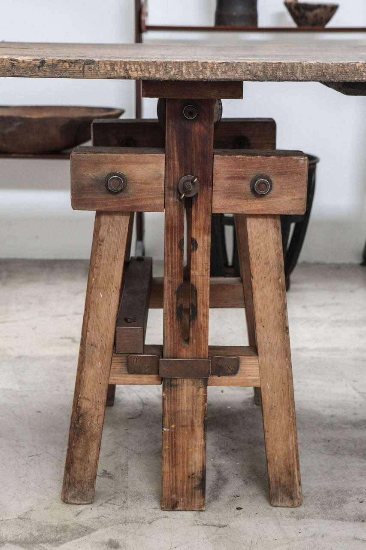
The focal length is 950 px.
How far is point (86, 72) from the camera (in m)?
1.421
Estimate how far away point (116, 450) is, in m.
1.821
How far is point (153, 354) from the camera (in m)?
1.621
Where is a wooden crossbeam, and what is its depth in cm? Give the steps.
Location: (158, 133)
Edges: (92, 131), (275, 133)
Span in the image = sqrt((275 - 92)**2 + (133 - 131)**2) = 183 px
Physical span ~ 35.8 cm
Depth = focal length * physical span / span in the image = 950 * 35.8 / 183 = 185.8 cm
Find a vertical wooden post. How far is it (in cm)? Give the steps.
Location: (186, 390)
Edges: (183, 508), (189, 102)
Span in the image = sqrt((189 - 183)**2 + (508 - 102)**2) = 406 px
Physical span ~ 68.0 cm
Depth = focal length * physical span / span in the image = 950 * 68.0 / 406 = 159.1 cm
